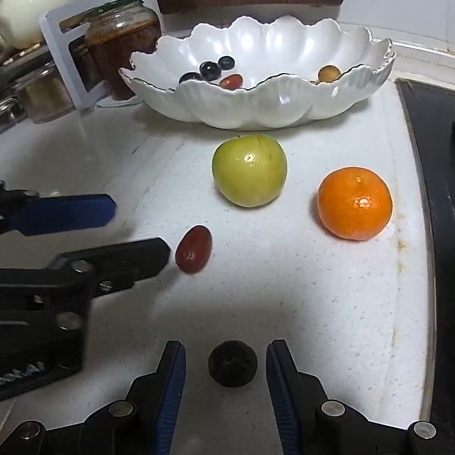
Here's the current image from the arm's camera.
In this photo, which way must the jar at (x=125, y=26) travel vertically to reach the small dark round fruit at (x=233, y=363): up or down?
down
camera-relative depth of the jar versus the small dark round fruit at (x=233, y=363): closer or farther?
farther
From the viewpoint of the camera, is the small dark round fruit at (x=233, y=363) to the right or left of the jar?
right
Is the small dark round fruit at (x=233, y=363) skinnier than 1 cm?
nope
